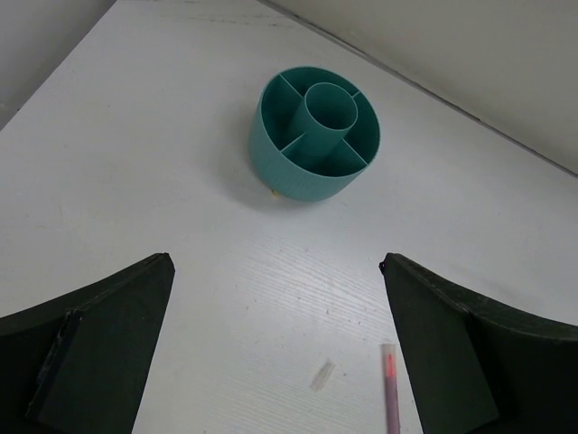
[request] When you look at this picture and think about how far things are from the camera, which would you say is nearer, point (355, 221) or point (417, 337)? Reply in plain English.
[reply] point (417, 337)
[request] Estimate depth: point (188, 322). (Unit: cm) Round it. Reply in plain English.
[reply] 38 cm or so.
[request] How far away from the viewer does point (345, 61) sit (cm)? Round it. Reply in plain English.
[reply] I'd estimate 58 cm.
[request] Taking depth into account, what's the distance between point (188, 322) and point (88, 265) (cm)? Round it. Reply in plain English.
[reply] Close to 12 cm.
